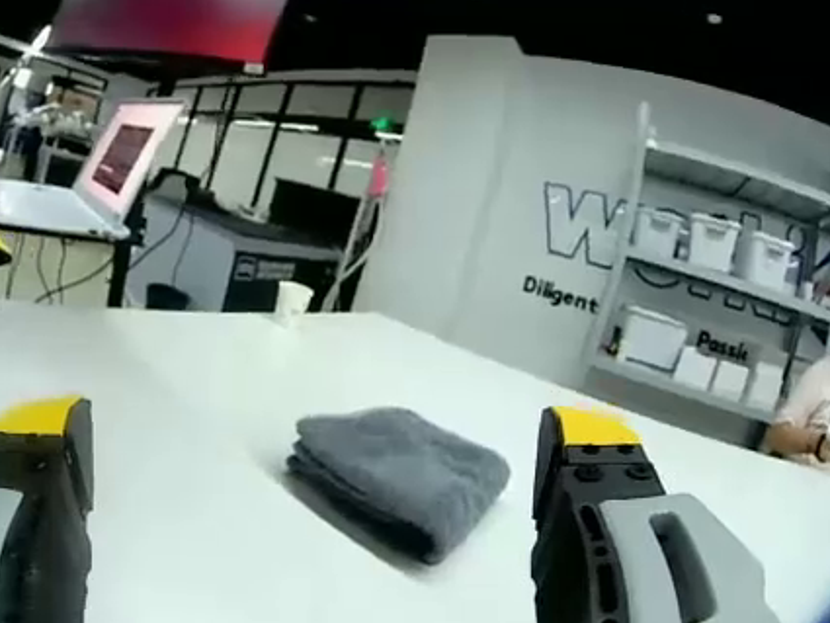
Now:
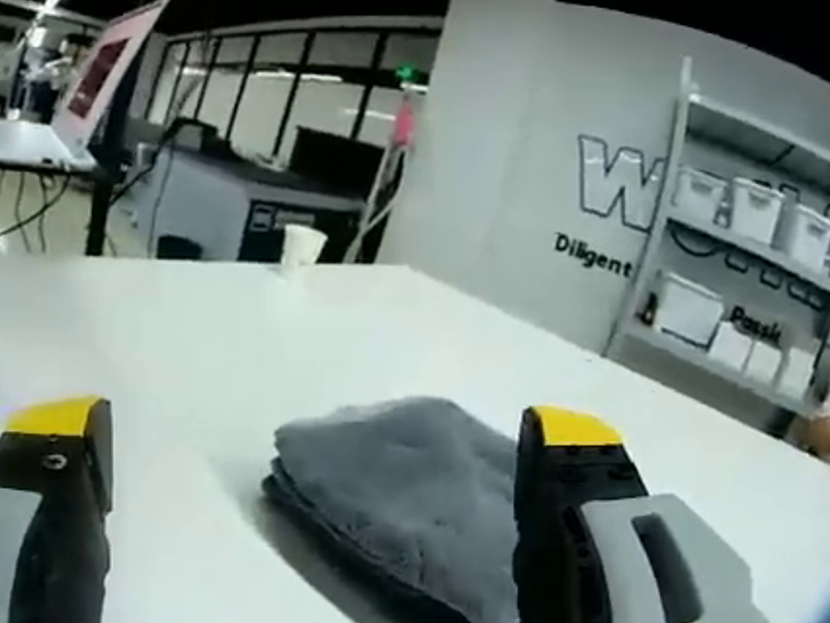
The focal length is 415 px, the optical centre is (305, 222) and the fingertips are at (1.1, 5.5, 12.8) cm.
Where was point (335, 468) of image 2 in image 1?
[336, 442]
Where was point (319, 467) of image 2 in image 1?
[326, 442]
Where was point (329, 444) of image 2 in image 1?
[332, 428]
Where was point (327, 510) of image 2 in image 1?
[333, 466]
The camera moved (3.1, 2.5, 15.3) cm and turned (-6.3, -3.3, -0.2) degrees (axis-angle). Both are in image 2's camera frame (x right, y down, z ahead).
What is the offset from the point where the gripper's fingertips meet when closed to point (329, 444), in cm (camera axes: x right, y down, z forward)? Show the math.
In image 1: (332, 428)
Lens distortion: too large to triangulate
Estimated depth: about 21.5 cm
Right of the camera: about 1.4 cm
Down from the camera: about 12.8 cm
Offset = (right, down, depth) - fingertips = (1.4, 12.8, 21.5) - (1.1, 5.5, 12.8) = (0.3, 7.3, 8.7) cm
Between the fingers? no
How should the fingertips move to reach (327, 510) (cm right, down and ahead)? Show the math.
In image 1: (333, 466)
Lens distortion: noticeable, but triangulation still works here
Without the rotation = (333, 466) rotated by (6.3, 3.3, 0.2) degrees = (354, 409)
Parallax in y = 409 - 510 = -101 px
Pixels from centre = 409 - 222 = 187 px
Depth = (focal length * move down - pixels from centre * move ahead) / parallax = (415 * 2.5 - 187 * 15.3) / (-101) = (1037.5 - 2861.1) / (-101) = -1823.6 / (-101) = 18.1 cm
Right of the camera: about 1.1 cm
Down from the camera: about 15.3 cm
Offset = (right, down, depth) - fingertips = (1.1, 15.3, 18.1) - (1.1, 5.5, 12.8) = (0.0, 9.8, 5.3) cm
Between the fingers? no
